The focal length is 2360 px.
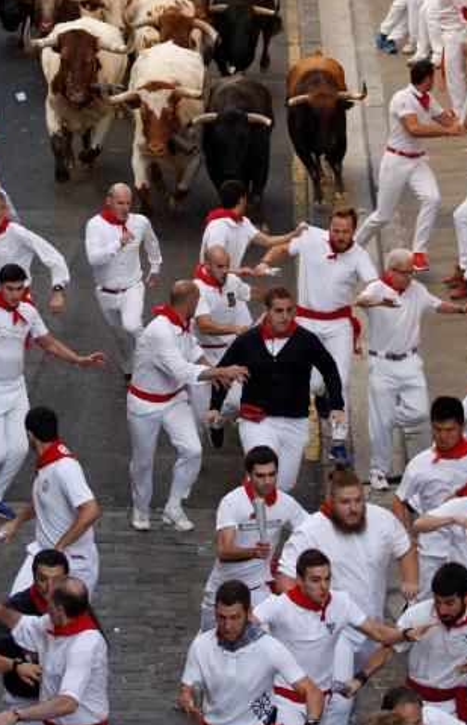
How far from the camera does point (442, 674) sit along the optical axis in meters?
11.5

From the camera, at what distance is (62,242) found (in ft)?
65.6

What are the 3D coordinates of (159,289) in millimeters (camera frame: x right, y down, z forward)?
(-595, -583, 18941)

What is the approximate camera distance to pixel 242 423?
14428 mm

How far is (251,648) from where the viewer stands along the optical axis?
10954mm

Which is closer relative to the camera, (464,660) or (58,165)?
(464,660)

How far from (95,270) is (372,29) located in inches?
380

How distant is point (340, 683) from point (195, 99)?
31.7 feet

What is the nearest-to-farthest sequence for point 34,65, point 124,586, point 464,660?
point 464,660, point 124,586, point 34,65

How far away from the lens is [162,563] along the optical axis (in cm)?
1485

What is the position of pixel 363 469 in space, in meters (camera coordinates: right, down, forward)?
(0.88, 0.73, 16.00)

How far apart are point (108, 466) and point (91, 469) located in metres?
0.12

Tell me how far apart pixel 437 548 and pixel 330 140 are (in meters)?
8.08

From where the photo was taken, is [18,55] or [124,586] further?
[18,55]

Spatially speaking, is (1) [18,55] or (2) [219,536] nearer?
(2) [219,536]

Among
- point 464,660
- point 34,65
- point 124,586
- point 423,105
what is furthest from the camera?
point 34,65

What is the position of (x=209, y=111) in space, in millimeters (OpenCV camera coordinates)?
(-213, -2206, 20750)

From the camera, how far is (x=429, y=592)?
13007 mm

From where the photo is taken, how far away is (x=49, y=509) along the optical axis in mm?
12970

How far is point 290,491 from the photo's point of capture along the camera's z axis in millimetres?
15410

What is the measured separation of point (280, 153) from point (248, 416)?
8201 mm

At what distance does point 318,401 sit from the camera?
14553mm

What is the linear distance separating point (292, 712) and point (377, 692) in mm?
1837
